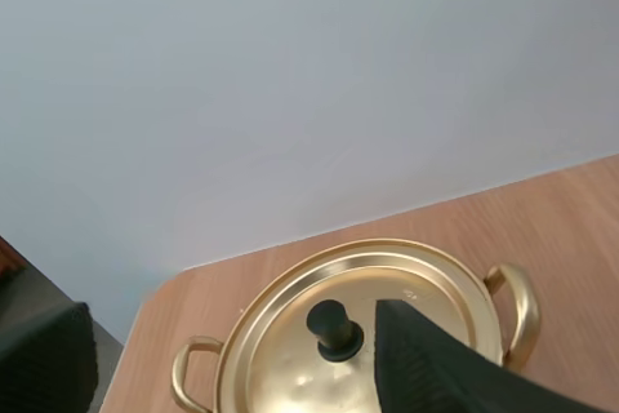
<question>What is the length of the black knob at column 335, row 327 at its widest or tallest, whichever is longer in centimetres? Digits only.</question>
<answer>3.3</answer>
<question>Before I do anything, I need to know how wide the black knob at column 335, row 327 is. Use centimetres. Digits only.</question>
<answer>2.2</answer>
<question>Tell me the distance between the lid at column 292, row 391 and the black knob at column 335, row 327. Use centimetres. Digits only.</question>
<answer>4.7</answer>
